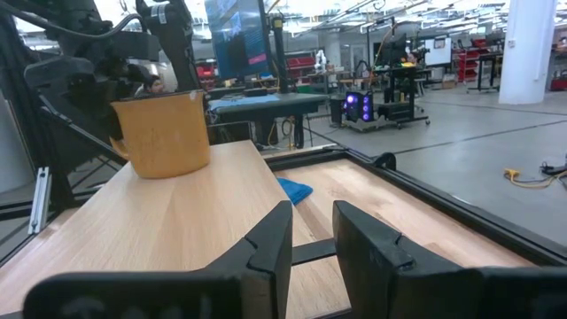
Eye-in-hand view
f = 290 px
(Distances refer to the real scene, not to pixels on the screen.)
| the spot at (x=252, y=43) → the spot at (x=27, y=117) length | 68.4 centimetres |
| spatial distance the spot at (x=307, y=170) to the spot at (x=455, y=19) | 601.9 centimetres |
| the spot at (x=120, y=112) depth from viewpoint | 33.3 centimetres |
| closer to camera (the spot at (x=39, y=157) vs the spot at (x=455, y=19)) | The spot at (x=39, y=157) |
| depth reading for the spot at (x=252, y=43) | 102.3 centimetres |
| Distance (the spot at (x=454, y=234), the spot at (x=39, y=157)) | 83.3 centimetres |
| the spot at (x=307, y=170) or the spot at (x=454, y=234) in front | The spot at (x=454, y=234) |
